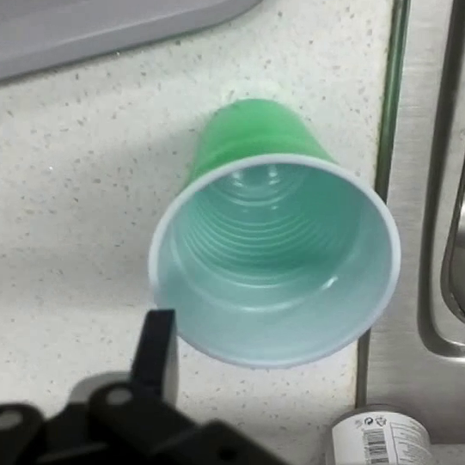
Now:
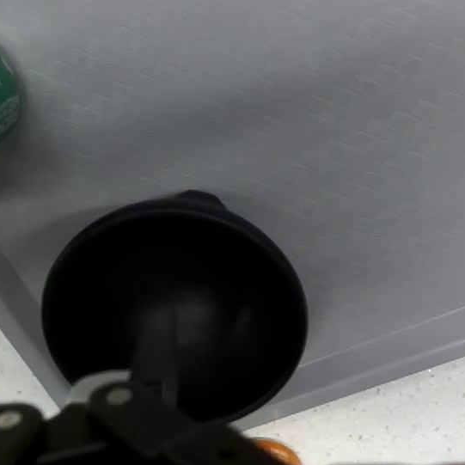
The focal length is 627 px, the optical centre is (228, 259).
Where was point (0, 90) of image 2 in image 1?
out of view
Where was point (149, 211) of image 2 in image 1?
out of view
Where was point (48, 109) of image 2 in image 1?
out of view
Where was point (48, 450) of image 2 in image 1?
on the gripper
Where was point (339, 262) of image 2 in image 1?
out of view
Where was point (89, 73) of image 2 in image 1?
out of view
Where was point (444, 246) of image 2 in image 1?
out of view
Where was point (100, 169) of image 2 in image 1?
out of view
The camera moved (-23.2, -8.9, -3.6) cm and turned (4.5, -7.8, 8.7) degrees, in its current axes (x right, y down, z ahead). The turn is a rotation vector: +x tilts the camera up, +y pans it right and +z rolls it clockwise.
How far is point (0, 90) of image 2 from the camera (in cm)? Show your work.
In image 1: out of view, so can't triangulate
Depth ≈ 27.1 cm
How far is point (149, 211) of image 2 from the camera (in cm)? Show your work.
In image 1: out of view, so can't triangulate
Depth ≈ 26.2 cm
